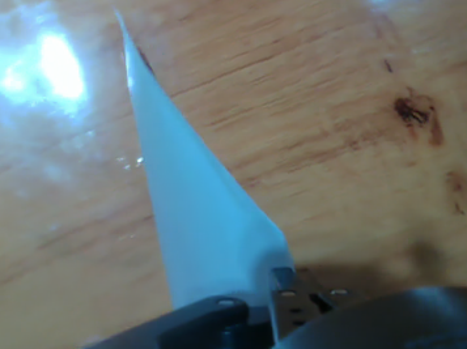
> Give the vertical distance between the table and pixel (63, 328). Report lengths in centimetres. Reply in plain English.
Measured up from the table, pixel (63, 328) is at 0.0 cm.
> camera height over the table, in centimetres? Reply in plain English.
The lens's height over the table is 53.0 cm.
